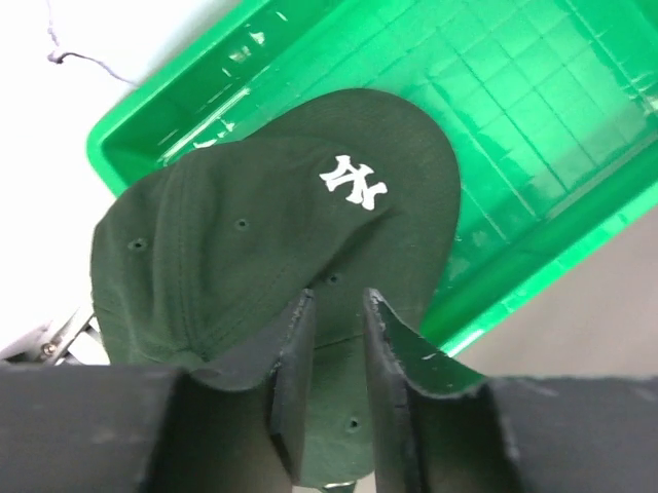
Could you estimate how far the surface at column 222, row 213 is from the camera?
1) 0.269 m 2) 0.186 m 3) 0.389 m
2
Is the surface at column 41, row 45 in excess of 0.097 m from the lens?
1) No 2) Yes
2
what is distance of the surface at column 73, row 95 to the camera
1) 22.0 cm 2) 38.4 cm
1
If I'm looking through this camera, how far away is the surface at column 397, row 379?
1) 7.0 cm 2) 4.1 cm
1
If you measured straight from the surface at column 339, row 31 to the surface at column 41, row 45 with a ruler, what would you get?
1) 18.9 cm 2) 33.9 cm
1
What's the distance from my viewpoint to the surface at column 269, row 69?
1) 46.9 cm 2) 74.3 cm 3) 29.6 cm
3
